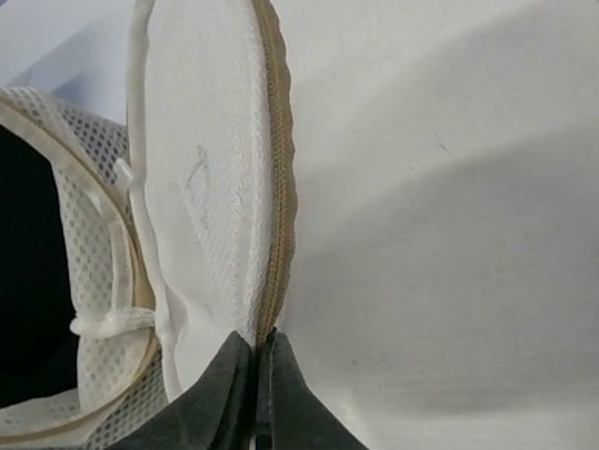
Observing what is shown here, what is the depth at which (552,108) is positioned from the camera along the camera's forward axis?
0.259 meters

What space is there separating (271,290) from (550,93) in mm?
186

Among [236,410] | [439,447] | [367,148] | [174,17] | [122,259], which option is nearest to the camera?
[236,410]

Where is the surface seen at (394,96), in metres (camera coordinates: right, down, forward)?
(0.048, -0.065, 0.315)

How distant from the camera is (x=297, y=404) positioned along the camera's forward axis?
95 millimetres

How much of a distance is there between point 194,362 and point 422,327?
108 millimetres

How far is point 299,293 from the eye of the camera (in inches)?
12.16

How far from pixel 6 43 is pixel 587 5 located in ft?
2.177

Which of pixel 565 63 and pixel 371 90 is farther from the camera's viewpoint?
pixel 371 90

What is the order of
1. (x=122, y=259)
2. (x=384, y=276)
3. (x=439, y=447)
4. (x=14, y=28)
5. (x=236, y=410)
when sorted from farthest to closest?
(x=14, y=28)
(x=384, y=276)
(x=122, y=259)
(x=439, y=447)
(x=236, y=410)

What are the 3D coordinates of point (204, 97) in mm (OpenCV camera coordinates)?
(-28, -37, 181)

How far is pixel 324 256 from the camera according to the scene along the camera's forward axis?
30.8 centimetres

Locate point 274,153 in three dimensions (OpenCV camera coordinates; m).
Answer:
(-0.005, -0.015, 0.132)

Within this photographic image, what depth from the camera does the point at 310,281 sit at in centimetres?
30.7

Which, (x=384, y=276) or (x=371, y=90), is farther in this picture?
(x=371, y=90)

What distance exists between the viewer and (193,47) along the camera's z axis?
18.3 cm

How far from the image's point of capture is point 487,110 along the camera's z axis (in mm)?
278

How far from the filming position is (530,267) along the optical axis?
24.0 centimetres

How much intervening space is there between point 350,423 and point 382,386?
0.89 inches

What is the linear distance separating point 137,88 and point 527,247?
16.3cm

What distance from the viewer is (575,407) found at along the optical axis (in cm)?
21.3

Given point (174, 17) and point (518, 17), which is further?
point (518, 17)

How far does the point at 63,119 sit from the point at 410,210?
164mm
